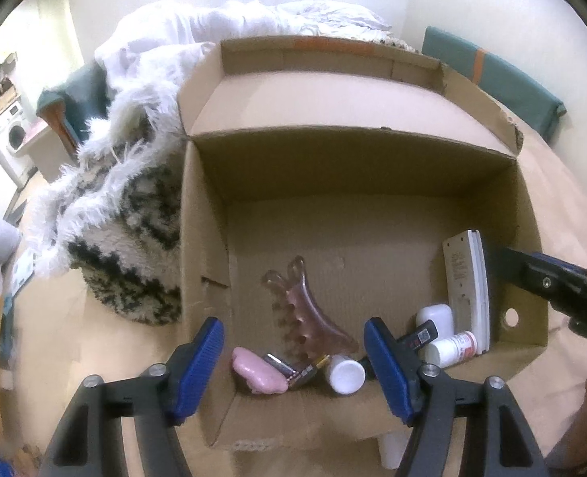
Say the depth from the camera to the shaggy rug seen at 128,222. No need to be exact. 18cm
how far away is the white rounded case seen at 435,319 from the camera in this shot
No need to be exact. 19cm
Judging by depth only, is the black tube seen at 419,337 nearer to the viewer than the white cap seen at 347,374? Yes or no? no
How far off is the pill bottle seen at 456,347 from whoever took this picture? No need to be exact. 16cm
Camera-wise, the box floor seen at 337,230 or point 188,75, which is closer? point 188,75
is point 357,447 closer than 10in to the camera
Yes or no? yes
